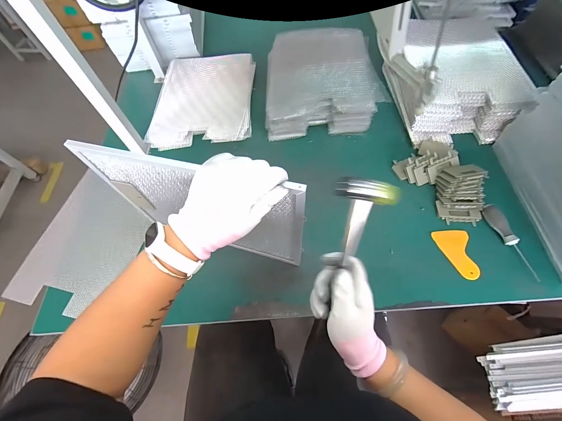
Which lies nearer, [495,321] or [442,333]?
[495,321]

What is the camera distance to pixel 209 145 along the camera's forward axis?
682 mm

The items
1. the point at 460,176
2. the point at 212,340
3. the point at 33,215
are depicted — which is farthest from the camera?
the point at 33,215

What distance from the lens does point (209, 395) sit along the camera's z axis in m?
0.54

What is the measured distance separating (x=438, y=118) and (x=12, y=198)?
6.709 feet

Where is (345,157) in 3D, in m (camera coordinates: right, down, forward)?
(0.167, -0.137, 0.656)

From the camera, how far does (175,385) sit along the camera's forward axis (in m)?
1.01

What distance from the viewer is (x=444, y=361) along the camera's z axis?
1021 millimetres

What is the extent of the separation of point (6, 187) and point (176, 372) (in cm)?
139.1

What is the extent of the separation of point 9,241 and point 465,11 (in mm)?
2301

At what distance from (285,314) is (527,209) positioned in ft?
1.83

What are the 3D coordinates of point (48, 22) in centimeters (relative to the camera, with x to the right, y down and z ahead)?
(-37.5, -30.6, 41.0)

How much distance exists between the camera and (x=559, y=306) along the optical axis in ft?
2.79

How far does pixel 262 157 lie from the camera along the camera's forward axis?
0.67m

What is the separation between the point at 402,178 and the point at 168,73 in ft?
2.44

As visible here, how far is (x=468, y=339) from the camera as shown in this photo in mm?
961

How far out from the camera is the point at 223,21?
921mm

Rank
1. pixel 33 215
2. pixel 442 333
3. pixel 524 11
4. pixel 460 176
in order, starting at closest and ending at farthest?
pixel 460 176, pixel 524 11, pixel 442 333, pixel 33 215

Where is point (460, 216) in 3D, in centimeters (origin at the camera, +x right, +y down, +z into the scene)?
(38.2, 1.3, 53.9)

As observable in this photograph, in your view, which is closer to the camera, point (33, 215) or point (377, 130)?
point (377, 130)

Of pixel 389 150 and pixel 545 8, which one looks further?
pixel 545 8

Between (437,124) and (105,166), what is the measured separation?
0.70m

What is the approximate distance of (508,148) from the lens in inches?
22.82
